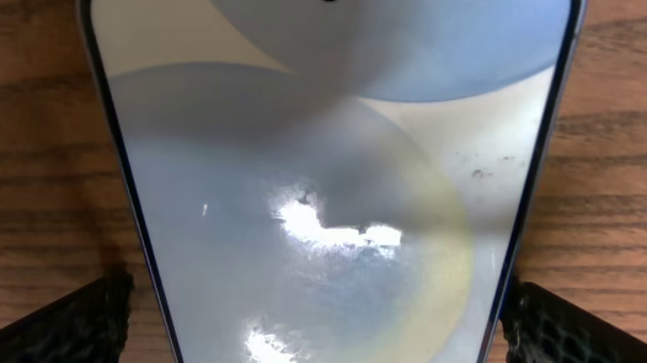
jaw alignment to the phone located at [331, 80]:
Right by 0.003 meters; up by 0.054 meters
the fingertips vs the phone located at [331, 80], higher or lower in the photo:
Lower
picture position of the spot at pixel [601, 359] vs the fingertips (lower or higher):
Lower
